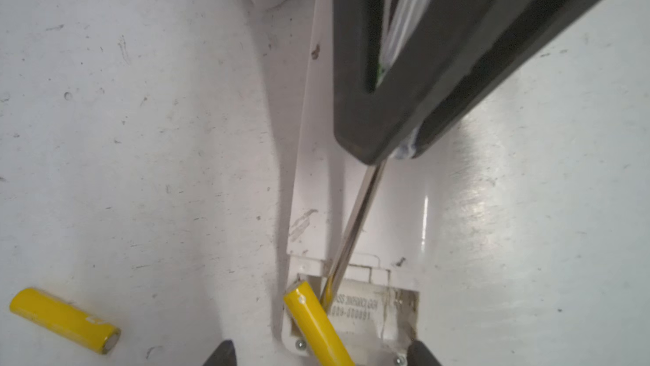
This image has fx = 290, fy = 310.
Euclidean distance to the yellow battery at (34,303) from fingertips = 4.6 in
